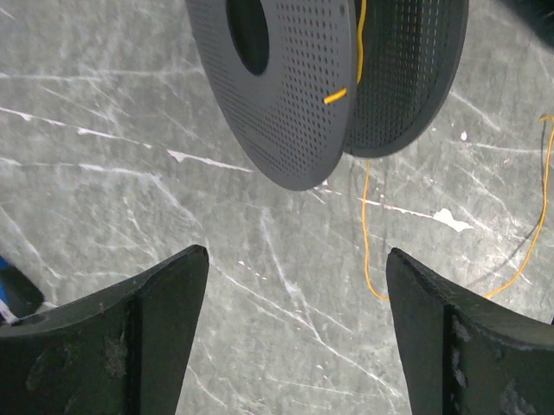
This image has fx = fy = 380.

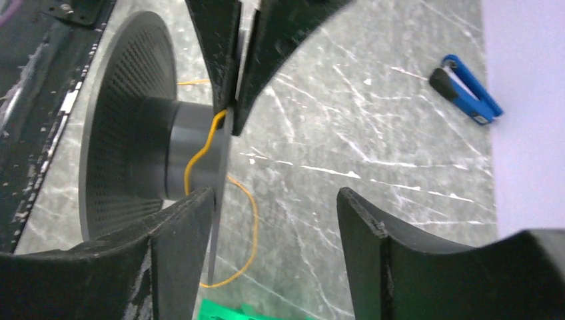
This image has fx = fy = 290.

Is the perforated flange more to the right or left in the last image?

left

